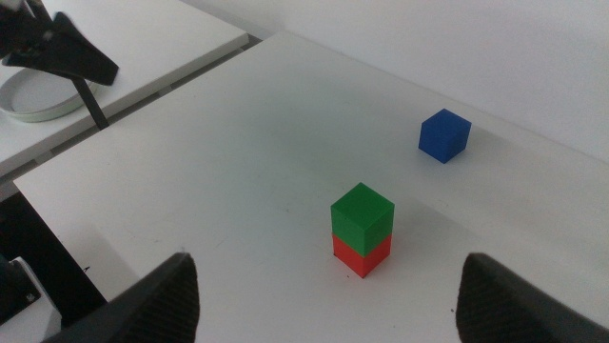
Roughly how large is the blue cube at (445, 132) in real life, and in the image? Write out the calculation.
Real span ≈ 7.0 cm
Opposite edges: (432, 157), (455, 114)
Apparent span = √((455 - 432)² + (157 - 114)²) = 49 px
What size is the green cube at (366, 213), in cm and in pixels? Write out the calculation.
Real span ≈ 6.8 cm
Opposite edges: (341, 239), (383, 197)
Apparent span = √((383 - 341)² + (239 - 197)²) = 59 px
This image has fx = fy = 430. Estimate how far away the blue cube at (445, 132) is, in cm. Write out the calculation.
Distance = focal length × real span / apparent span = 430 × 7.0 / 49 = 61.4 cm
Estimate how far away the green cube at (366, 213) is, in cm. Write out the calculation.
Distance = focal length × real span / apparent span = 430 × 6.8 / 59 = 49.6 cm
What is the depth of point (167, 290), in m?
0.096
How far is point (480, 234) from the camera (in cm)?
54.5
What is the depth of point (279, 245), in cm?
55.5
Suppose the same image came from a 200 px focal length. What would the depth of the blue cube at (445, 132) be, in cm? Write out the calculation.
Distance = focal length × real span / apparent span = 200 × 7.0 / 49 = 28.6 cm
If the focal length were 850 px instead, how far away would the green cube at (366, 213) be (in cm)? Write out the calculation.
Distance = focal length × real span / apparent span = 850 × 6.8 / 59 = 98.0 cm
